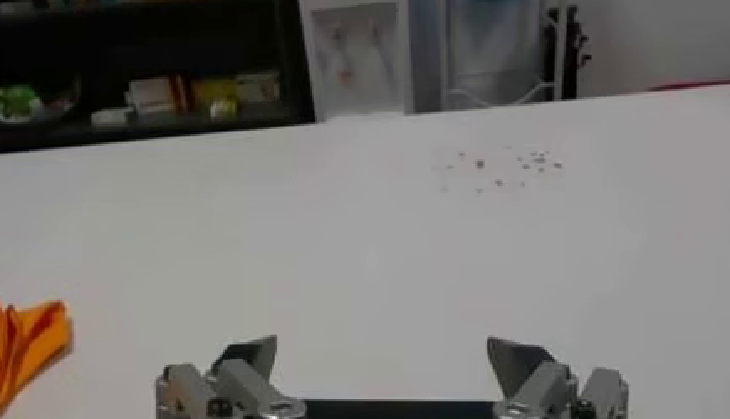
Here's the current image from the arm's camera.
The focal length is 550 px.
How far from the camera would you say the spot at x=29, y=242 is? 482 millimeters
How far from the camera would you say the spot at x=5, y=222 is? 525 millimeters
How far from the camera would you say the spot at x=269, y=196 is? 513 millimeters
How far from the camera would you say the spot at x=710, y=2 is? 1825 millimeters
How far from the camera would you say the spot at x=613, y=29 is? 1878 millimeters
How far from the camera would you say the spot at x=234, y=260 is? 423 millimeters
